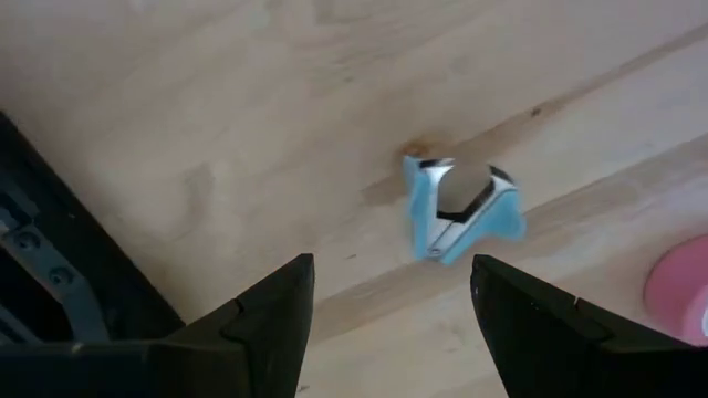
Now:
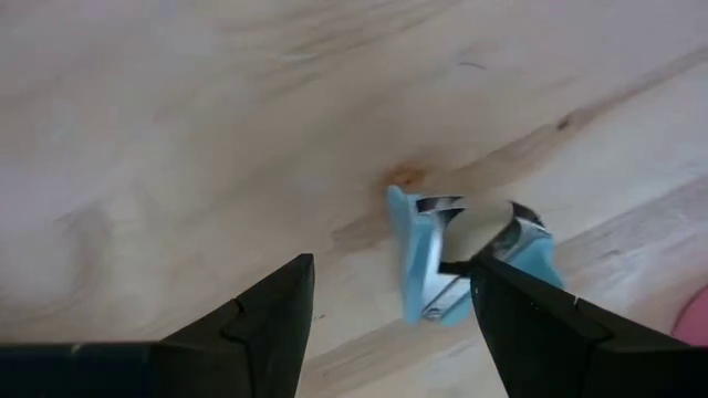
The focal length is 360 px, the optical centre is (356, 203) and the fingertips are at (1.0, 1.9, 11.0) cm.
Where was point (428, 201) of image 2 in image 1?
[427, 164]
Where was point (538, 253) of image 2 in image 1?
[508, 202]
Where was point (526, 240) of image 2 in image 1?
[498, 192]
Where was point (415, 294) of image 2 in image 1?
[421, 238]
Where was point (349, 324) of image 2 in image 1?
[372, 263]
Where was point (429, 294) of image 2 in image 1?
[431, 237]
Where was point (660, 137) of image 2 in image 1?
[617, 123]
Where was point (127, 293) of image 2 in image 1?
[220, 230]
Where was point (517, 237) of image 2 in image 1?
[492, 190]
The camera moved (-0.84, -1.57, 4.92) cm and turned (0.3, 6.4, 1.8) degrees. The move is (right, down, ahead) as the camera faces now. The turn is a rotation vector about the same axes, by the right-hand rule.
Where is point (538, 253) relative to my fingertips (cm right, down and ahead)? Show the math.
In image 1: (508, 202)
Lens distortion: small
With the camera's turn undone = (508, 202) rotated by (-0.3, -6.4, -1.8) degrees = (463, 200)
Disparity in x = 463 - 538 = -75 px
Pixels from centre = 463 - 356 = 107 px
Depth = (focal length × move right - pixels from centre × move ahead) / disparity = (360 × (-0.84) - 107 × 4.92) / (-75) = (-302.4 - 526.44) / (-75) = -828.84 / (-75) = 11.1 cm
Right of the camera = (x - centre x) × depth / focal length = (538 - 356) × 11.1 / 360 = 5.6 cm
Down from the camera = (y - centre y) × depth / focal length = (253 - 203) × 11.1 / 360 = 1.5 cm
Offset = (right, down, depth) - fingertips = (5.6, 1.5, 11.1) - (1.0, 1.9, 11.0) = (4.6, -0.4, 0.1) cm
Between the fingers? maybe
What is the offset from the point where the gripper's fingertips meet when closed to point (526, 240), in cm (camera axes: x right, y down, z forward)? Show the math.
In image 1: (498, 192)
Lens distortion: small
With the camera's turn undone = (498, 192) rotated by (-0.3, -6.4, -1.8) degrees = (453, 191)
Disparity in x = 453 - 526 = -73 px
Pixels from centre = 453 - 356 = 97 px
Depth = (focal length × move right - pixels from centre × move ahead) / disparity = (360 × (-0.84) - 97 × 4.92) / (-73) = (-302.4 - 477.24) / (-73) = -779.64 / (-73) = 10.7 cm
Right of the camera = (x - centre x) × depth / focal length = (526 - 356) × 10.7 / 360 = 5.1 cm
Down from the camera = (y - centre y) × depth / focal length = (240 - 203) × 10.7 / 360 = 1.1 cm
Offset = (right, down, depth) - fingertips = (5.1, 1.1, 10.7) - (1.0, 1.9, 11.0) = (4.1, -0.8, -0.3) cm
Between the fingers? maybe
